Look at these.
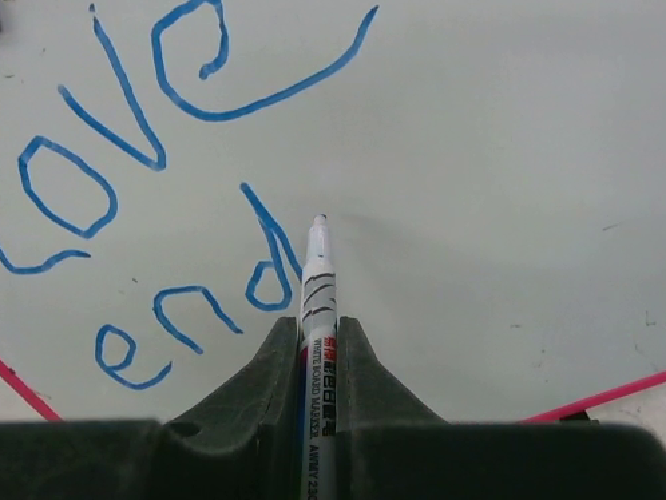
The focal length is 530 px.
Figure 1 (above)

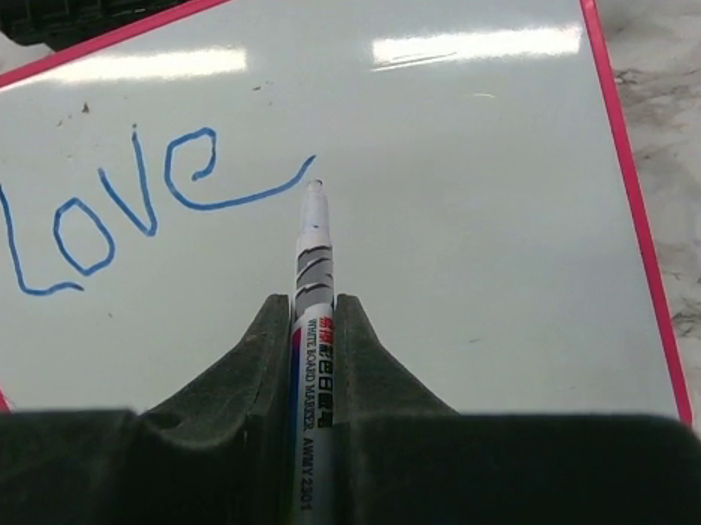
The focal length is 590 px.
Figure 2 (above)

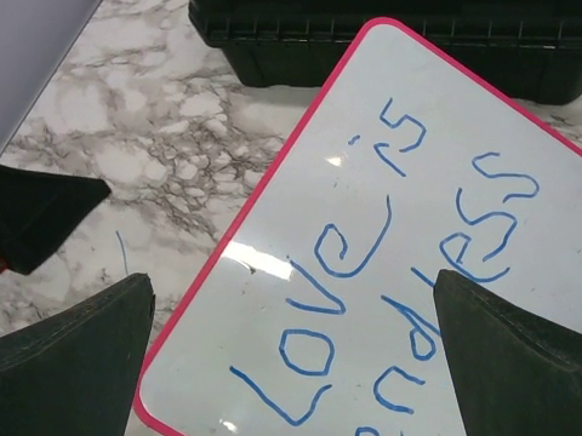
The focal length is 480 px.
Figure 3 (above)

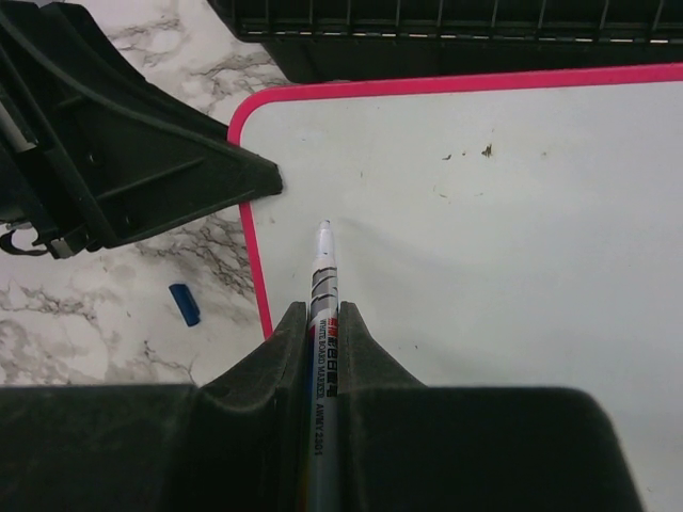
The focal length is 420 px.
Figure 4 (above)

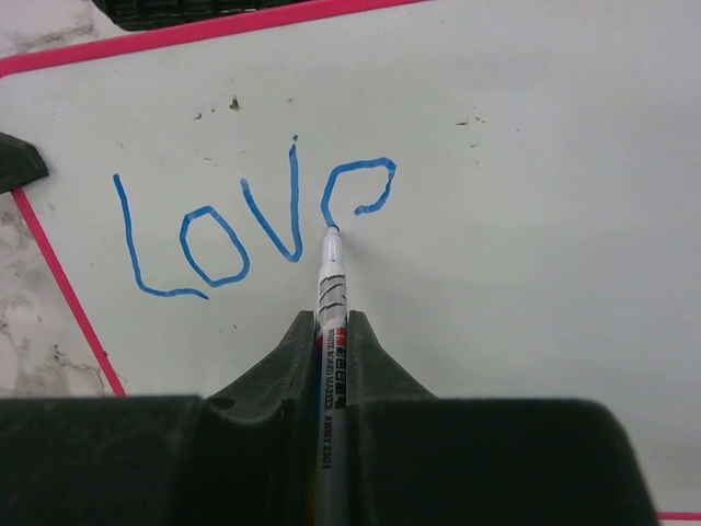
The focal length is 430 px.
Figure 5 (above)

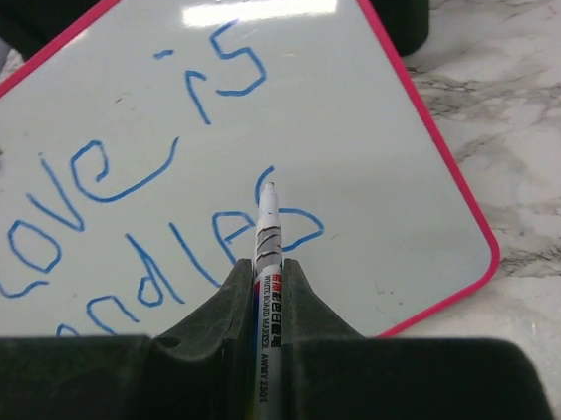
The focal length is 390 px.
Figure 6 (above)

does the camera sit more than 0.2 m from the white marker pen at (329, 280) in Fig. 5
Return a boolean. False
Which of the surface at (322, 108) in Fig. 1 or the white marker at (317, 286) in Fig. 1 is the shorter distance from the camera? The white marker at (317, 286) in Fig. 1.
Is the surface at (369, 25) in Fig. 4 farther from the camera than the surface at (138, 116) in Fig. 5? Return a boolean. True
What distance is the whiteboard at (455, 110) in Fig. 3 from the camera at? About 0.377 m.
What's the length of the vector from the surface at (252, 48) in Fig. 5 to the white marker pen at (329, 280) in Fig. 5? About 0.087 m.
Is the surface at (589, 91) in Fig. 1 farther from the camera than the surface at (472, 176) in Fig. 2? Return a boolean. False
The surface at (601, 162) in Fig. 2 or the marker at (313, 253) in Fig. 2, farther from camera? The surface at (601, 162) in Fig. 2.
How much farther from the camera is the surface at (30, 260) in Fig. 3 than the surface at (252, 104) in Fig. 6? 0.061 m.
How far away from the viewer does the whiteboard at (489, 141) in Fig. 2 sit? About 0.263 m.
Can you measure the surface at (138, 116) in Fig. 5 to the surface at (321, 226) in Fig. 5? About 0.084 m.
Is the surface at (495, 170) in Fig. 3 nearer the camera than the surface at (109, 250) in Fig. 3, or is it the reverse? The surface at (495, 170) in Fig. 3.
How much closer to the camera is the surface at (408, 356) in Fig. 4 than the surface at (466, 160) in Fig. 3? 0.152 m.
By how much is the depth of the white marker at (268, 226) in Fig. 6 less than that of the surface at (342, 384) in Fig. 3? 0.163 m.
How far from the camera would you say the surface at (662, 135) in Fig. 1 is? About 0.183 m.
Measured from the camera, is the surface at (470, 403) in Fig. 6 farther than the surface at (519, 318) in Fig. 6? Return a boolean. False
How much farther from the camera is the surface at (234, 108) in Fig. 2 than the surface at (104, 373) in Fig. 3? 0.158 m.
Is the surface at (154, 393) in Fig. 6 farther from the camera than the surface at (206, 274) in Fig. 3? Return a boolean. False
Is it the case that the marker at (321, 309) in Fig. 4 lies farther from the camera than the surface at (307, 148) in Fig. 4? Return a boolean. False
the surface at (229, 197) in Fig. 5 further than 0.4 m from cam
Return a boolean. False
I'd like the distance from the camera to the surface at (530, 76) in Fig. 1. About 0.176 m.
